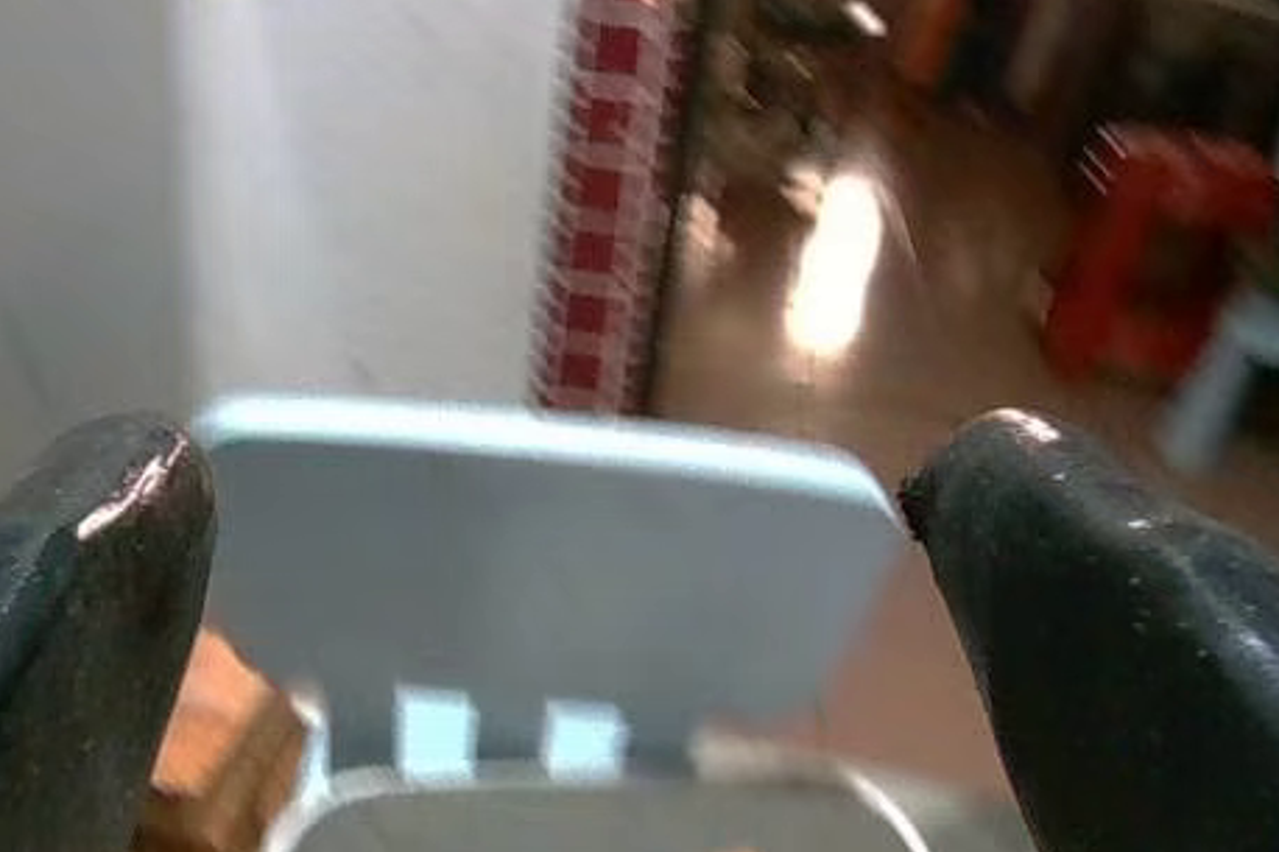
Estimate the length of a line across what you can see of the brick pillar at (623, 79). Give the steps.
Real size ≈ 7.5 cm
Edges: (571, 74), (674, 85)
Size in pixels = √((674 - 571)² + (85 - 74)²) = 104 px
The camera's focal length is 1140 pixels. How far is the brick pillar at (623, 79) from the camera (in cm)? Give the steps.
Distance from the camera = focal length · real size / size in pixels = 1140 · 7.5 / 104 = 82.2 cm
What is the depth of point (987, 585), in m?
0.092
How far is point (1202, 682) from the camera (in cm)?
6.6
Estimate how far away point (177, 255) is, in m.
0.918
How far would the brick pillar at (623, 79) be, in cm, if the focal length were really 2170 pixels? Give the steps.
Distance from the camera = focal length · real size / size in pixels = 2170 · 7.5 / 104 = 156.5 cm
